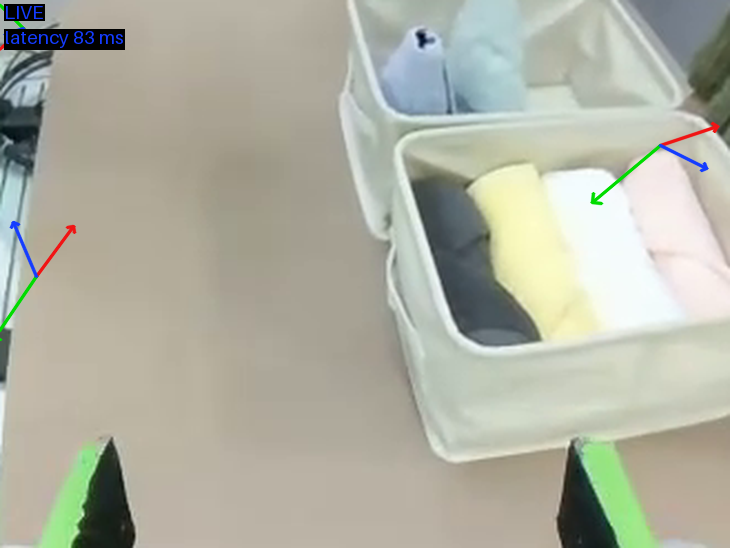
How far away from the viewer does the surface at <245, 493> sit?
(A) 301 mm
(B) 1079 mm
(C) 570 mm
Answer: (C) 570 mm
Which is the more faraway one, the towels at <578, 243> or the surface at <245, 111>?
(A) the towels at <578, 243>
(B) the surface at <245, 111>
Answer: (B) the surface at <245, 111>
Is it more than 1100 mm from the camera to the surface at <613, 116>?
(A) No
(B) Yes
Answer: (A) No
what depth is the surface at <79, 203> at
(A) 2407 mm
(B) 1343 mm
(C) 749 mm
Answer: (C) 749 mm
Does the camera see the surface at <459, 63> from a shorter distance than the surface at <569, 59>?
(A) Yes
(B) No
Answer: (A) Yes
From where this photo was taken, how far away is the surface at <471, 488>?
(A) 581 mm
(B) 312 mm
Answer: (A) 581 mm
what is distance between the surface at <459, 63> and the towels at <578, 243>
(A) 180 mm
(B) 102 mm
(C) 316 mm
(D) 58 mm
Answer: (A) 180 mm
